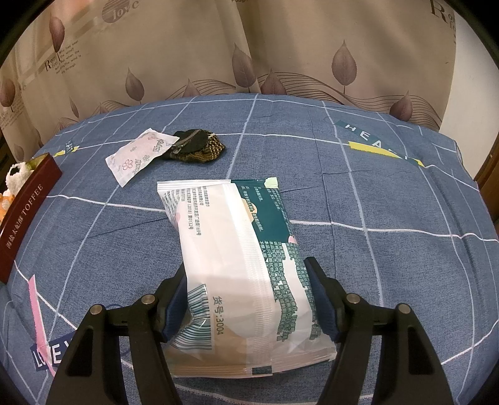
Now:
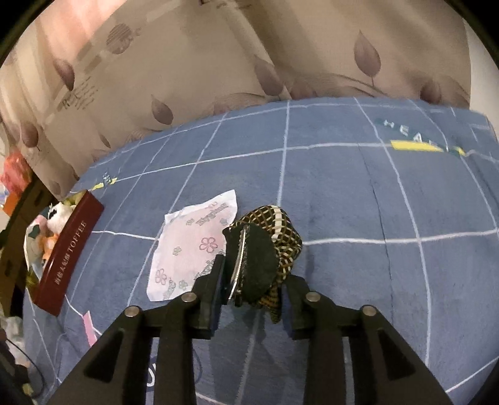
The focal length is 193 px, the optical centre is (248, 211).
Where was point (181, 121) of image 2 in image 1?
[151, 99]
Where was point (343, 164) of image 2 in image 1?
[297, 153]
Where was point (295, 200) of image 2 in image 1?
[244, 178]
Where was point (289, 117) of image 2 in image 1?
[253, 108]
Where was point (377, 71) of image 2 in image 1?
[351, 81]
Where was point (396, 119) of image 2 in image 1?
[359, 125]
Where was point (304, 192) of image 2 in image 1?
[254, 172]
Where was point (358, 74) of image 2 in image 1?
[331, 80]
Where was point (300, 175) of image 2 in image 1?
[252, 157]
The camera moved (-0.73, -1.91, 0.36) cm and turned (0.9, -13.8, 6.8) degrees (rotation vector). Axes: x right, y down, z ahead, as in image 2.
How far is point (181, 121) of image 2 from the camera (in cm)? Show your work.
In image 1: (151, 99)
Lens distortion: too large to triangulate
Estimated depth ≈ 39.2 cm
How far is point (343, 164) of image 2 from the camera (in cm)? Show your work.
In image 1: (297, 153)
Lens distortion: too large to triangulate
Estimated depth ≈ 17.1 cm
